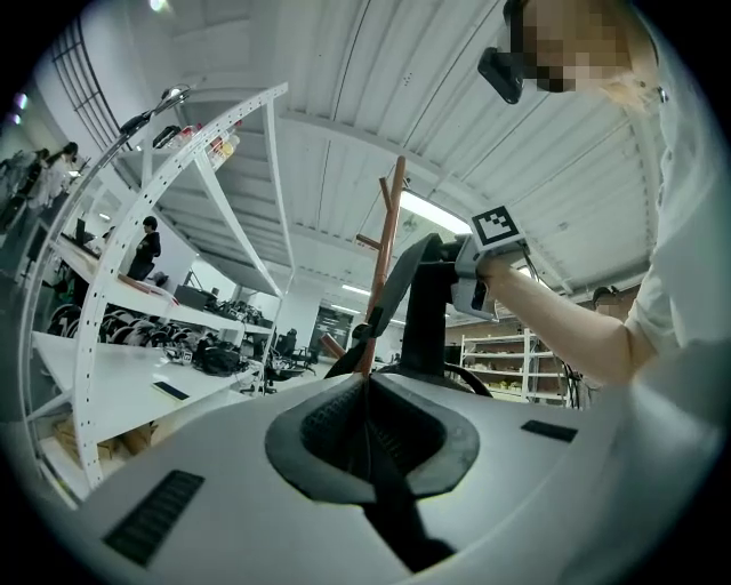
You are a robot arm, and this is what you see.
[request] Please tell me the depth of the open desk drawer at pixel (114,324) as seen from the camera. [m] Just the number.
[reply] not visible
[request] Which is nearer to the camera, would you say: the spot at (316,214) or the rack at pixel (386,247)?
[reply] rack at pixel (386,247)
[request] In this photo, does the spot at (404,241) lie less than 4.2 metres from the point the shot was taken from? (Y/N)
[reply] Y
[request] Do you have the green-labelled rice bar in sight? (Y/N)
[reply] N
